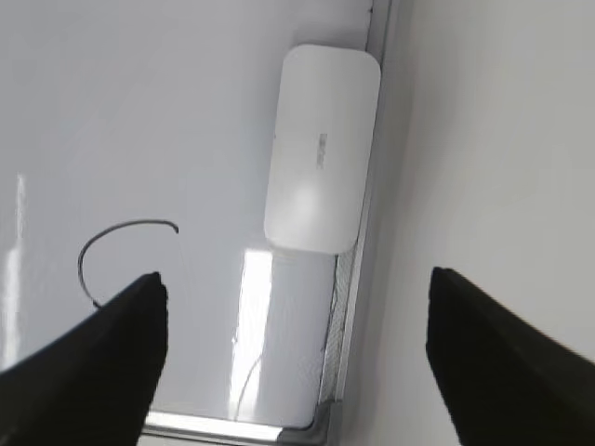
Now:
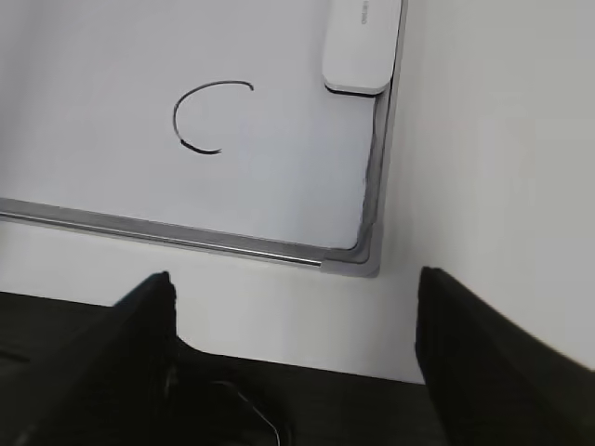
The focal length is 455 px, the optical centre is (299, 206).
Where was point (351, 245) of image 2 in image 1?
[306, 424]
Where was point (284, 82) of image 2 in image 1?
[221, 218]
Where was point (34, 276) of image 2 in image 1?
out of view
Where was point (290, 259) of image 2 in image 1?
[238, 443]
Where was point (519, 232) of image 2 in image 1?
hidden
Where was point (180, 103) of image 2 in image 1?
[90, 246]
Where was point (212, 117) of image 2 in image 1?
[132, 267]
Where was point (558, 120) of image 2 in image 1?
[563, 266]
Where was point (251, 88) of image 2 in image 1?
[176, 230]
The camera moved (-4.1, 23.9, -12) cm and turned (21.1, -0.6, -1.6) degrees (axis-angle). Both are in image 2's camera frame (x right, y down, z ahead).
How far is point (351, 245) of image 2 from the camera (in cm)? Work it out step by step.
In image 1: (306, 424)
Lens distortion: small
With the camera's turn undone = (306, 424) rotated by (-21.1, 0.6, 1.6) degrees = (303, 689)
Parallax in y = 689 - 245 = 444 px
Pixels from centre = 689 - 206 = 483 px
Depth = (focal length * move down - pixels from centre * move ahead) / parallax = (455 * 23.9 - 483 * (-12)) / 444 = (10874.5 - (-5796)) / 444 = 16670.5 / 444 = 37.5 cm
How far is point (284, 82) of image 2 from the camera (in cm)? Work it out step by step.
In image 1: (221, 218)
Lens distortion: small
With the camera's turn undone = (221, 218) rotated by (-21.1, 0.6, 1.6) degrees = (217, 393)
Parallax in y = 393 - 82 = 311 px
Pixels from centre = 393 - 206 = 187 px
Depth = (focal length * move down - pixels from centre * move ahead) / parallax = (455 * 23.9 - 187 * (-12)) / 311 = (10874.5 - (-2244)) / 311 = 13118.5 / 311 = 42.2 cm
